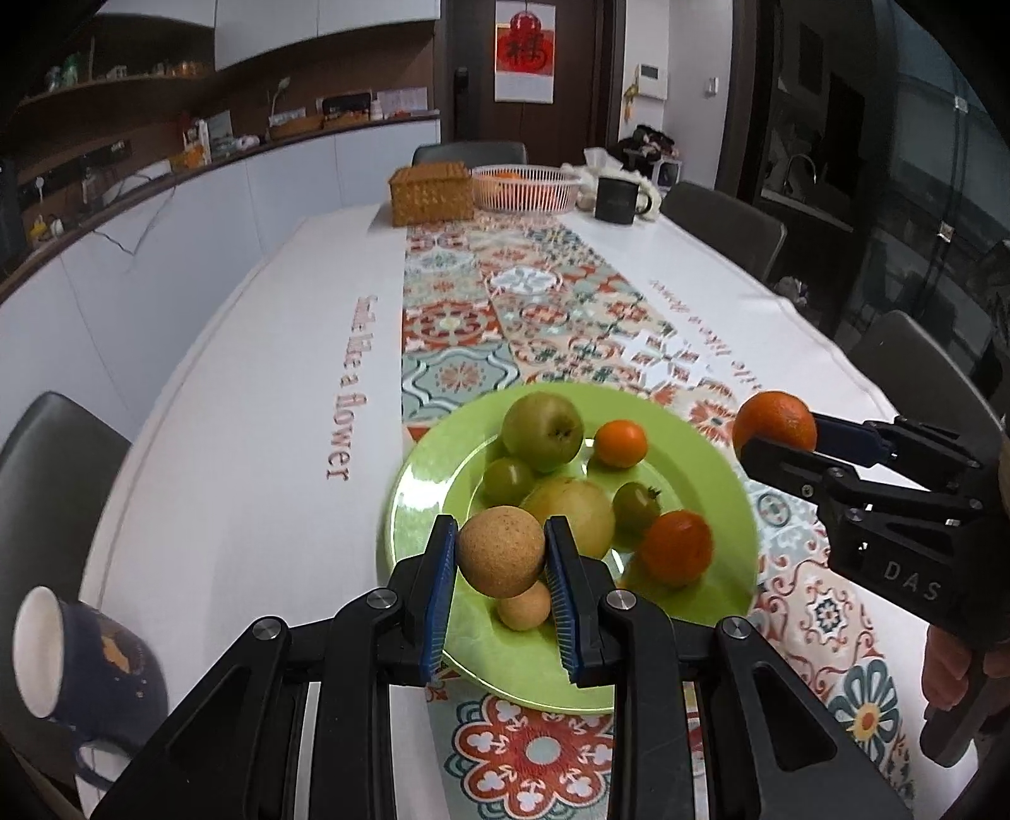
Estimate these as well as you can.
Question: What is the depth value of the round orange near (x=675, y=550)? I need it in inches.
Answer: That's 6.7 in.

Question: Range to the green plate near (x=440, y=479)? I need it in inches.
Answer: It's about 8.9 in away.

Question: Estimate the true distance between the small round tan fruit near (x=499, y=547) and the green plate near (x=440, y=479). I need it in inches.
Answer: approx 5.0 in

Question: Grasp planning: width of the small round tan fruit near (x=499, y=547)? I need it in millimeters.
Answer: Around 25 mm across.

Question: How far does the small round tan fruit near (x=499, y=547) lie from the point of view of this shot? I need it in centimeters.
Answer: Its depth is about 10.2 cm.

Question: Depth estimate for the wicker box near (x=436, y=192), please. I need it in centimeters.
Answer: 61.0 cm or so.

